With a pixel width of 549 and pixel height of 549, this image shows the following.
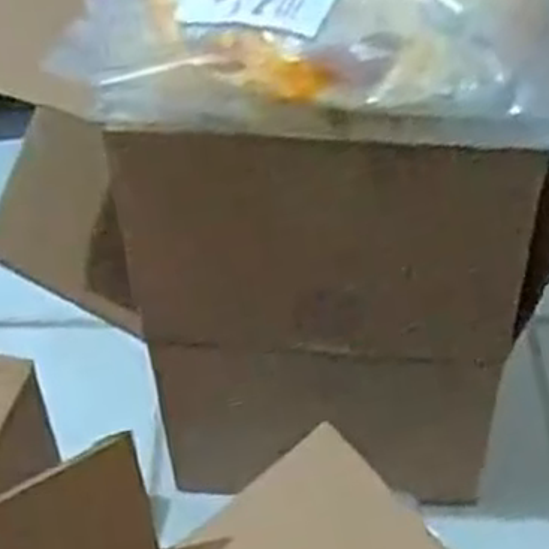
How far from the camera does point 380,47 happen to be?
1.533 ft

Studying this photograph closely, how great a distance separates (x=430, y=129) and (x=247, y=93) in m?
0.09

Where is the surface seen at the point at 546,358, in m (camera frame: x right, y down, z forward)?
(0.229, 0.071, 0.853)

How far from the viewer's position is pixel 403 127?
0.49 metres

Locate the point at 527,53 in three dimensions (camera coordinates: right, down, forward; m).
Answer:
(0.116, -0.101, 0.476)

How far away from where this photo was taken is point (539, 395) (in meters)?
0.82

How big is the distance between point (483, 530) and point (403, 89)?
1.298 feet

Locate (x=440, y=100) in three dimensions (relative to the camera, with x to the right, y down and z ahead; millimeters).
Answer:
(74, -76, 458)

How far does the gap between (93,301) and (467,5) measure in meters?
0.30

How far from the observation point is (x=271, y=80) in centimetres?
47.0

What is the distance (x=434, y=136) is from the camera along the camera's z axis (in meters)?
0.48

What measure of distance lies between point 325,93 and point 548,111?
0.327ft

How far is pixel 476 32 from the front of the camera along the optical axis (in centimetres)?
47.5

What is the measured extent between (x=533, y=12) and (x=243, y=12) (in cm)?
14.3

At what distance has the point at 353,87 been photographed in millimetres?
461

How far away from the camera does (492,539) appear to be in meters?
0.73

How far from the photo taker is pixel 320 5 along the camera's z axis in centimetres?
47.9

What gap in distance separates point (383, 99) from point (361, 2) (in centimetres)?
5.4
